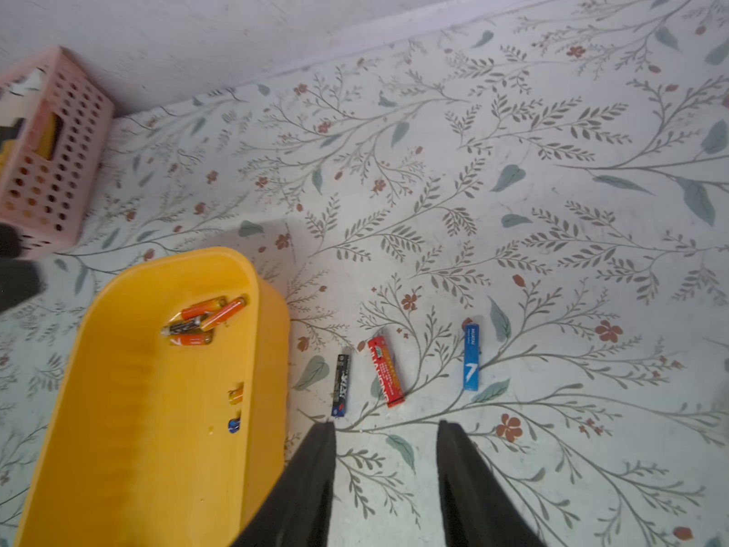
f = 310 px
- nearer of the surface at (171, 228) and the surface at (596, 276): the surface at (596, 276)
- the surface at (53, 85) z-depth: 41.5 cm
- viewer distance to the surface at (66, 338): 36.4 cm
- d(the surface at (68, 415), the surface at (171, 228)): 19.5 cm
